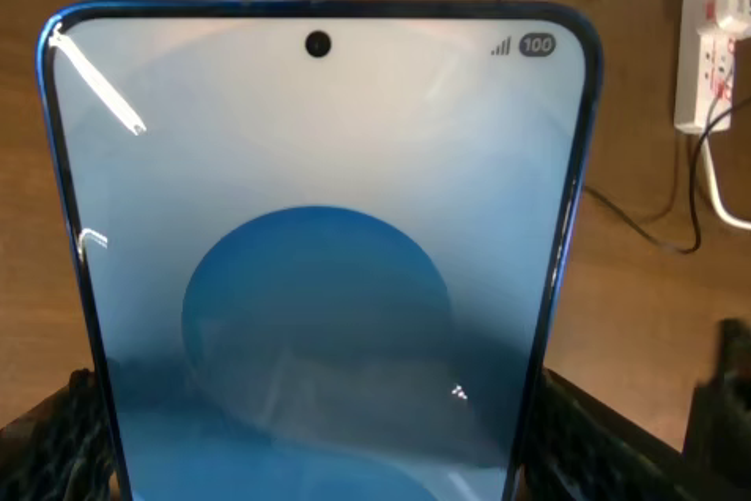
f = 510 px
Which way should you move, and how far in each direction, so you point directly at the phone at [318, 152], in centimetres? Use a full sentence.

To center the phone on the tool axis, the gripper moves 0.0 cm right and 4.9 cm up.

